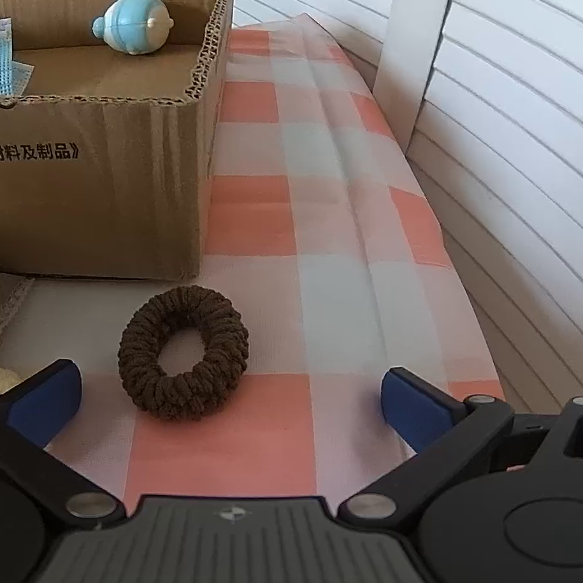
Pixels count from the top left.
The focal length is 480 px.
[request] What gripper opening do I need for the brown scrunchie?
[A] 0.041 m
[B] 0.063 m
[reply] [A]
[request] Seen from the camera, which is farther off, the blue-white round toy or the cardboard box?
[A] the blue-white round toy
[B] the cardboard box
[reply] [A]
